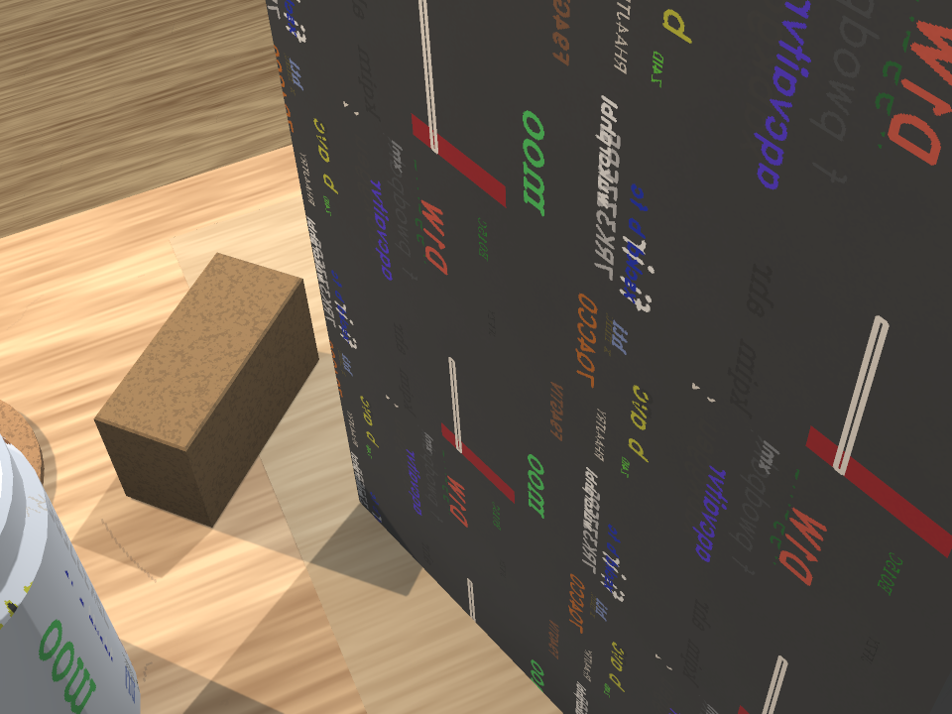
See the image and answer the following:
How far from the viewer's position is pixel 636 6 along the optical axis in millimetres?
210

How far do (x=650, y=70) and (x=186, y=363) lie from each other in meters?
0.277

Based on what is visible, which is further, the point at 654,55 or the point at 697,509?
the point at 697,509

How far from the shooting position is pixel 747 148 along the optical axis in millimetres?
208

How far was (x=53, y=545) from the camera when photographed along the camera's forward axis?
0.350 m

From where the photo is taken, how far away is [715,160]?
0.215 m

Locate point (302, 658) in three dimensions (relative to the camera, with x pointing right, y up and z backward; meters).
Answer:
(-0.055, -0.097, -0.441)

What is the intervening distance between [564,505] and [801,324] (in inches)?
4.98

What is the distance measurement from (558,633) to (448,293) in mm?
118

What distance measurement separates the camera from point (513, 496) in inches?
14.18

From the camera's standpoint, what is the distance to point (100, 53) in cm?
215.4

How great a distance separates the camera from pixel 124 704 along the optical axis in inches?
16.08

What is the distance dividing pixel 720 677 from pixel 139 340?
0.292 meters

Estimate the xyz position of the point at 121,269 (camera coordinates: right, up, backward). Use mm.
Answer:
(-142, 35, -553)

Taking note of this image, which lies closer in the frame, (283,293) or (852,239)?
(852,239)

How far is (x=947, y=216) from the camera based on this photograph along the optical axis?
0.598ft

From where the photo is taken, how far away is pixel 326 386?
51.1 cm

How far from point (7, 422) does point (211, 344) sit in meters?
0.093

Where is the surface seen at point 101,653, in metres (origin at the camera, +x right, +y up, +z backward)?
(-0.105, -0.083, -0.387)

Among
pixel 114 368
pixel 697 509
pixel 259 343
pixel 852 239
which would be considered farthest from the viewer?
pixel 114 368

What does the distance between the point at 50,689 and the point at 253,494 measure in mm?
133

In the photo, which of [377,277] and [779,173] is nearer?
[779,173]

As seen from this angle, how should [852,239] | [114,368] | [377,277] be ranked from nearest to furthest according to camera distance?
[852,239], [377,277], [114,368]
